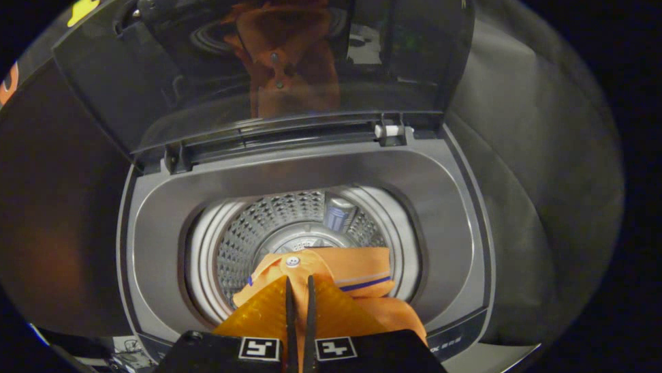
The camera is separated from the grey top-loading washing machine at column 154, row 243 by 7 in.
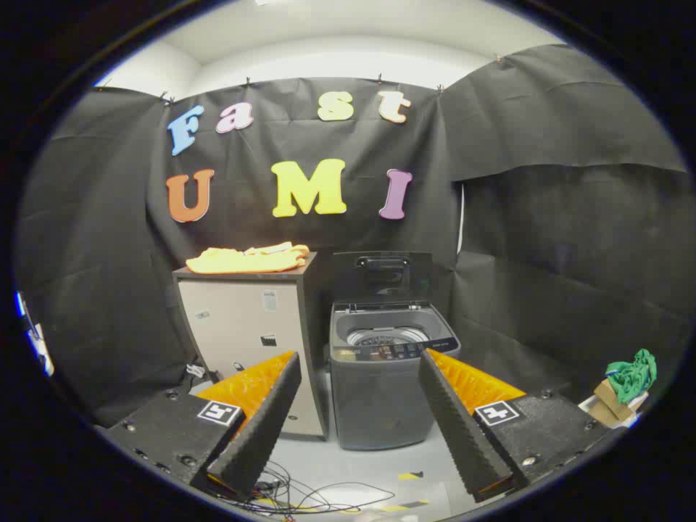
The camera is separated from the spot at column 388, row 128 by 40 in.
